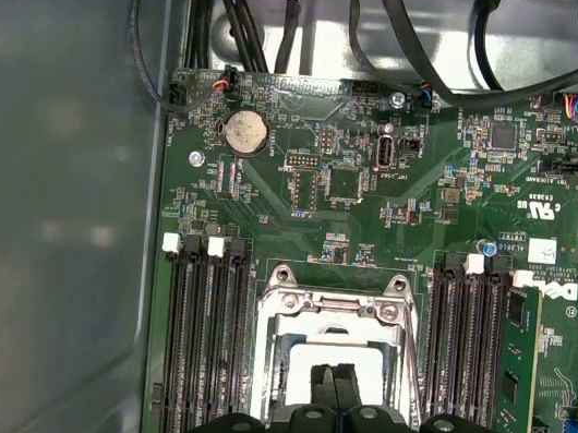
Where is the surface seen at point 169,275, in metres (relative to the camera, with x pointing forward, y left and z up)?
(0.210, 0.057, -0.028)

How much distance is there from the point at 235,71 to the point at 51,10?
85mm

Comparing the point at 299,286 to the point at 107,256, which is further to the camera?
the point at 299,286

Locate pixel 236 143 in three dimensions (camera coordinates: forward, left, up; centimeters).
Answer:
(20.4, 2.5, 3.4)

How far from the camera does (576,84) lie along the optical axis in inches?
8.11

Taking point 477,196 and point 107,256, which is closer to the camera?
point 107,256

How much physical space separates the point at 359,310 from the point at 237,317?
5.8 cm

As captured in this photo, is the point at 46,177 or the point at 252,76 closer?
the point at 46,177

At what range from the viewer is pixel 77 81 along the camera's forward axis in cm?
14.0

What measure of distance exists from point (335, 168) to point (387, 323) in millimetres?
77

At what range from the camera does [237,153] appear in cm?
20.8

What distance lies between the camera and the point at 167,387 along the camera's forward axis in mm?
212

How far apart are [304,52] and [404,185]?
0.09 metres

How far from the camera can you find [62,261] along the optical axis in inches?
5.62

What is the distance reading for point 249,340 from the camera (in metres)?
0.21

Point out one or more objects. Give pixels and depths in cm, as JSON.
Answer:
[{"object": "cpu", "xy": [299, 356], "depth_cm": 20.1}, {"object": "green motherboard", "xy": [418, 211], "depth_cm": 20.4}]

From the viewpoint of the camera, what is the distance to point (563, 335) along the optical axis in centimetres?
20.0

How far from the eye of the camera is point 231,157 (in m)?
0.21
